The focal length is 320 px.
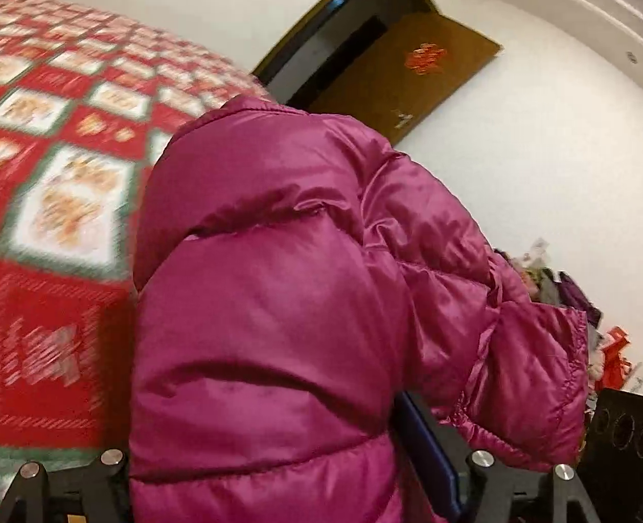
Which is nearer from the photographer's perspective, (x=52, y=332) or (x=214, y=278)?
(x=214, y=278)

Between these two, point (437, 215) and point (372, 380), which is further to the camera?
point (437, 215)

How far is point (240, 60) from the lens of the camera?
6.195 ft

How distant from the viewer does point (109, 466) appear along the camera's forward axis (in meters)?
0.057

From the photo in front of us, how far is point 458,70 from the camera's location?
1.871 m

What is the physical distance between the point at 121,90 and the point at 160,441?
470mm

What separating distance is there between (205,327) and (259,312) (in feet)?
0.047

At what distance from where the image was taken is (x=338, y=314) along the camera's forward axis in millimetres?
88

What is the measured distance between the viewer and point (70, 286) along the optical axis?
0.133 m

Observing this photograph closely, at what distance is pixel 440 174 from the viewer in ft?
6.535

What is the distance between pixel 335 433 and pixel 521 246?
6.209 feet

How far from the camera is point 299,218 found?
0.097 metres

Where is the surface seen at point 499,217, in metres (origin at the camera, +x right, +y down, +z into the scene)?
(1.077, -0.299, 1.677)

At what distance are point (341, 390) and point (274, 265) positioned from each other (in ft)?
0.128

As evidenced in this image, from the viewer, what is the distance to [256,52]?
188.9 centimetres

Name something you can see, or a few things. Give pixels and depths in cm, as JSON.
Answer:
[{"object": "magenta puffer jacket", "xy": [292, 346], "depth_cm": 7.7}, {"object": "brown door", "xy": [400, 74], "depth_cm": 215.7}]

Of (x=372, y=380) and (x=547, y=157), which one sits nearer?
(x=372, y=380)

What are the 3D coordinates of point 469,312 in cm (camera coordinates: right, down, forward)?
(6.5, 2.0, 12.6)
